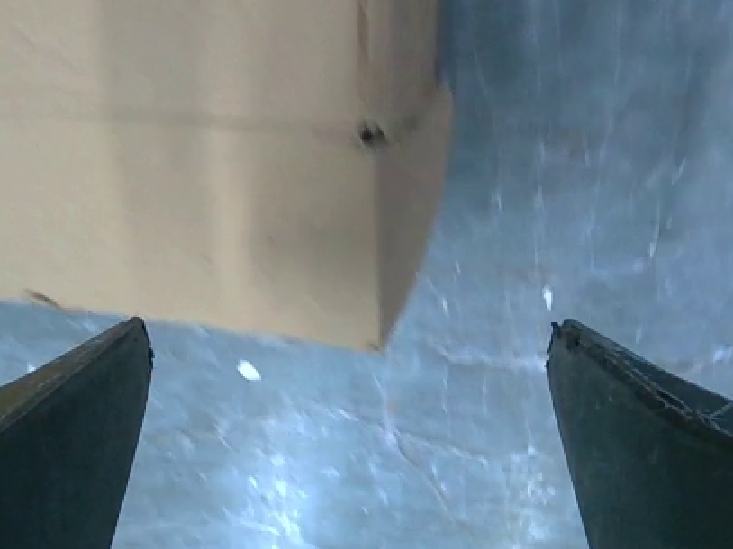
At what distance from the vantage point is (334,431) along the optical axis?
0.26 meters

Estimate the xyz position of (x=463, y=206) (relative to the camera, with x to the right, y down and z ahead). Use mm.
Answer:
(29, -21, 213)

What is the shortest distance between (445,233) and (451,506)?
10.9cm

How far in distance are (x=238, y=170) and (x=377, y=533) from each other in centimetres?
18.2

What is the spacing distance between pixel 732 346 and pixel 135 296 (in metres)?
0.17

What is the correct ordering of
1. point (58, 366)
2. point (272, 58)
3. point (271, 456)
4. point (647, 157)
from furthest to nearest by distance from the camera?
point (271, 456)
point (647, 157)
point (272, 58)
point (58, 366)

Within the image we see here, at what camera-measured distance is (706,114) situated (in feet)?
0.61

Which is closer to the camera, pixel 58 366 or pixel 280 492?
pixel 58 366

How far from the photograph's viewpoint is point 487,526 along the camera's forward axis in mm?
262

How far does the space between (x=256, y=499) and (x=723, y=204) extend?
0.667 feet

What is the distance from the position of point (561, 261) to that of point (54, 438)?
154 millimetres

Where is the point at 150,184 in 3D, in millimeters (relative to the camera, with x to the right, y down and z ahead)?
(-48, -20, 154)

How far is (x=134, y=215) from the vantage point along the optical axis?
15.8 cm

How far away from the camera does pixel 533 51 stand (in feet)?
0.62

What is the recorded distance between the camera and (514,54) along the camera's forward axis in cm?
19.1

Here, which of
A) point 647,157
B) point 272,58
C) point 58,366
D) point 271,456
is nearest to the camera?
point 58,366

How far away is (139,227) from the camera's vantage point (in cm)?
15.9

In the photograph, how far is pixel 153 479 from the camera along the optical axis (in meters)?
0.30

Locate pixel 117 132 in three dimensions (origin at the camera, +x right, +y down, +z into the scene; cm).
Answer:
(-5.4, -3.1, 15.0)

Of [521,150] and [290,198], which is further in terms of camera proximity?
[521,150]

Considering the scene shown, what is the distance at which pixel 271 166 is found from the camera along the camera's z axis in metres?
0.15

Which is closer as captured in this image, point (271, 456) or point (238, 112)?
point (238, 112)

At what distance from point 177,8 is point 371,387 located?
5.94 inches
